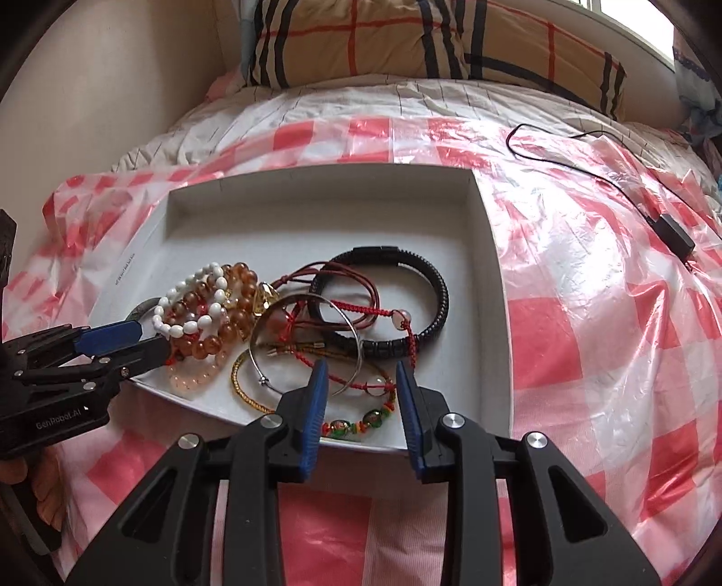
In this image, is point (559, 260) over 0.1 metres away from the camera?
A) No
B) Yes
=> B) Yes
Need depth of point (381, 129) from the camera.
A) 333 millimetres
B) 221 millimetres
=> A) 333 millimetres
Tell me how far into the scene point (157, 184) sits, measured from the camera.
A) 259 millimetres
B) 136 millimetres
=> A) 259 millimetres
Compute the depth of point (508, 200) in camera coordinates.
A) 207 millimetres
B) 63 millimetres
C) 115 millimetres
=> A) 207 millimetres
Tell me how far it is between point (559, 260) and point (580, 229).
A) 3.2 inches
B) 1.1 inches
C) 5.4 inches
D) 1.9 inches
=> D) 1.9 inches
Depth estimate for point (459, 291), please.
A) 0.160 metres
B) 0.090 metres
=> A) 0.160 metres
